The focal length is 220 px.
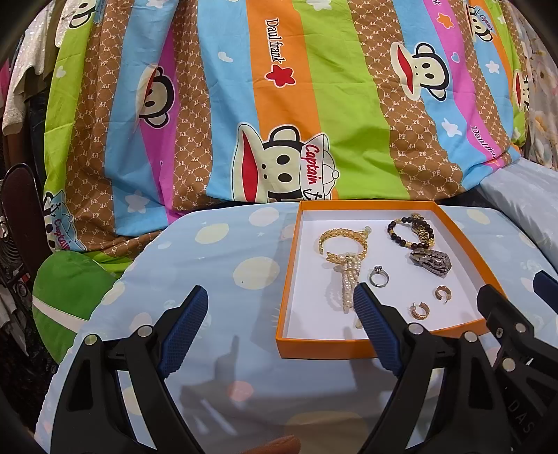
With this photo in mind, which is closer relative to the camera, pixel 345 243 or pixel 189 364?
pixel 189 364

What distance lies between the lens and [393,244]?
23.8 cm

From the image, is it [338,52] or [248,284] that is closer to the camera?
[248,284]

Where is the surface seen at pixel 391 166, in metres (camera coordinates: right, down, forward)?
(0.236, -0.125, 0.393)

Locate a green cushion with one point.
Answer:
(70,286)

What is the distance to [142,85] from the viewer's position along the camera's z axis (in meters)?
0.348

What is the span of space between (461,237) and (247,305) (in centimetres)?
25.8

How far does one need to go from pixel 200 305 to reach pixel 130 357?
0.048 m

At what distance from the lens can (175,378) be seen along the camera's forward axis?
0.127 meters

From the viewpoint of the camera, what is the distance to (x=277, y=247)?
0.870 ft

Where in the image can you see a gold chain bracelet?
(344,239)

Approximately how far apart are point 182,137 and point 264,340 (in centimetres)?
50.3

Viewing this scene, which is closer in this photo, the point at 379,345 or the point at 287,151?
the point at 379,345

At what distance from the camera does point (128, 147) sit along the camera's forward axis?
1.286 feet

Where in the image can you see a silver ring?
(379,277)

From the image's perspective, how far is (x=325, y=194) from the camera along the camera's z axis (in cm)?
40.2

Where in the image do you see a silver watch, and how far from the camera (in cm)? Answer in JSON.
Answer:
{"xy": [431, 262], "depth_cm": 19.0}

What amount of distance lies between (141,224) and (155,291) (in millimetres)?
318

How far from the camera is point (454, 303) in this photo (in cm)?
14.7

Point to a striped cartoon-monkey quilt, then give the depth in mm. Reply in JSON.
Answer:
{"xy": [279, 104], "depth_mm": 401}

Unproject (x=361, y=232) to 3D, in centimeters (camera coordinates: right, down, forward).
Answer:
(10.7, 0.7, 26.5)

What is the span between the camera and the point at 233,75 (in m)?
0.378

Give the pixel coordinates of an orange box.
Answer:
(288,265)
